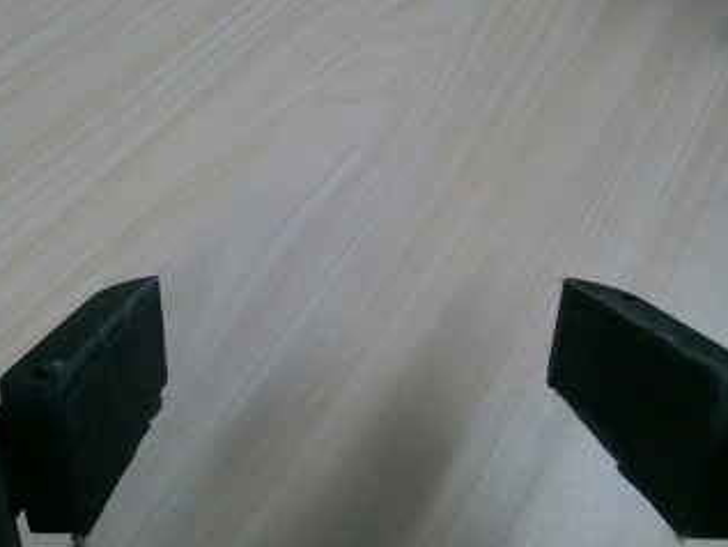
Along the viewing direction, how far away is point (x=614, y=118) (cm)? Round it. Answer: 18 cm
What's the depth of point (x=403, y=150) in this frame (cm)? Round it. Answer: 17 cm
What's the depth to point (x=352, y=182) (cm)? Round it. Answer: 16 cm
So how far away from us is point (x=694, y=407) in this picture (cm)? Round it. Answer: 7 cm
In this image, which is closer: point (x=150, y=322) or point (x=510, y=109)? Answer: Point (x=150, y=322)
If you stretched a string from point (x=614, y=118) straight to point (x=510, y=109), how long would it be (cm)? Round it. Answer: 4 cm
If I'm looking through this camera, how far away is point (x=527, y=391) (cm)? Round it. Answer: 14 cm
